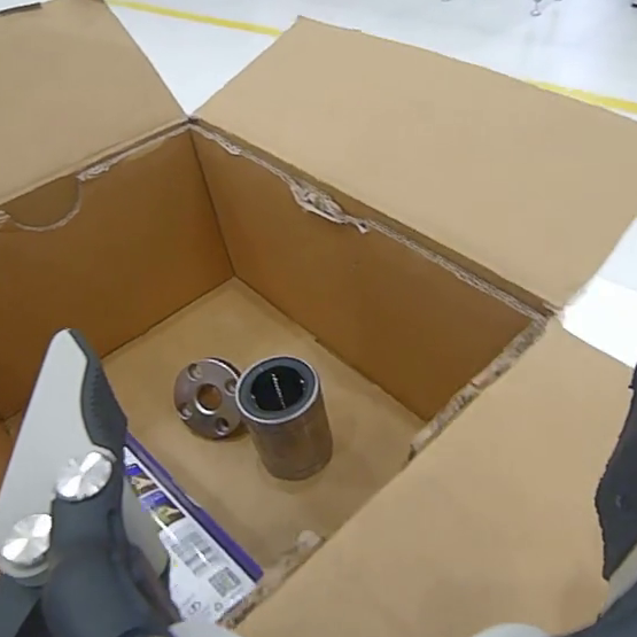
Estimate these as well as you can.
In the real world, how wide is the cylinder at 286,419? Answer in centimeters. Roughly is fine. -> 5 centimeters
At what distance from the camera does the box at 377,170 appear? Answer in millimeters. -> 318 millimeters
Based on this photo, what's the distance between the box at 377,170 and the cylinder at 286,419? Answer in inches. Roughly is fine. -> 6 inches
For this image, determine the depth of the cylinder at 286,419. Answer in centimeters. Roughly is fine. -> 32 centimeters
